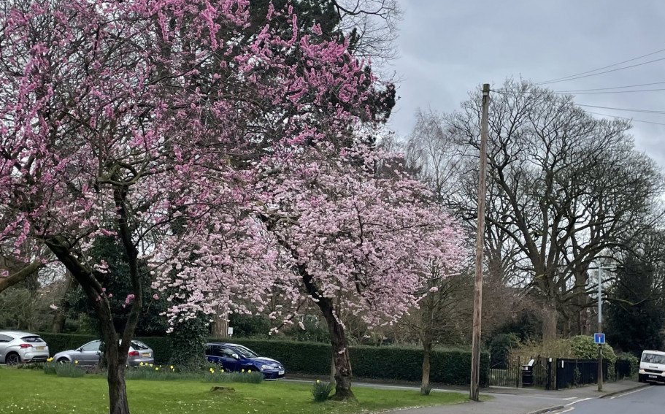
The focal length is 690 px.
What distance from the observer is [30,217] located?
29.5ft

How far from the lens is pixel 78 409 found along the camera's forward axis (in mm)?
13783

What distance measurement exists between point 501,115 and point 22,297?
31621 millimetres

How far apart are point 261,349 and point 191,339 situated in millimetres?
10756

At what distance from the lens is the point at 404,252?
17411 millimetres

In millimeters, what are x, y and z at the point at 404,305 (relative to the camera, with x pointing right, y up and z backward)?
(2088, -2847, -19887)

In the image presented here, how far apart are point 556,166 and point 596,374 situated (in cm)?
1245

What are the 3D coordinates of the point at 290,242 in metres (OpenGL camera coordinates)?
(-0.97, -0.84, -16.08)

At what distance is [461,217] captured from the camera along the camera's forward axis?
38.7 metres

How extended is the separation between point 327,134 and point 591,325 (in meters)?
59.7

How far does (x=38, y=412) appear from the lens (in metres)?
12.7

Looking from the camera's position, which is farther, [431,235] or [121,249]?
[121,249]

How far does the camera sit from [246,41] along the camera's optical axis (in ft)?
50.4

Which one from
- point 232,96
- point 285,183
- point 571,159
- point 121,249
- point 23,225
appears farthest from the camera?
point 571,159

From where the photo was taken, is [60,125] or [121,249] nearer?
[60,125]

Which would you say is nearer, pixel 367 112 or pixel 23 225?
pixel 23 225

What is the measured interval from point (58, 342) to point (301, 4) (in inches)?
1048

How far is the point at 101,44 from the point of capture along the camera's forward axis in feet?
33.5

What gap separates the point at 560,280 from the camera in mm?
43058

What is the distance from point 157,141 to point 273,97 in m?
2.65

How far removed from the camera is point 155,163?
11.1 metres

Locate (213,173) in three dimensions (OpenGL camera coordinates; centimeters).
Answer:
(-190, 53, -1096)

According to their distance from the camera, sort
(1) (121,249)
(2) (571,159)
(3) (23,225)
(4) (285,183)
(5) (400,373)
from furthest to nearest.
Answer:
(2) (571,159), (5) (400,373), (1) (121,249), (4) (285,183), (3) (23,225)
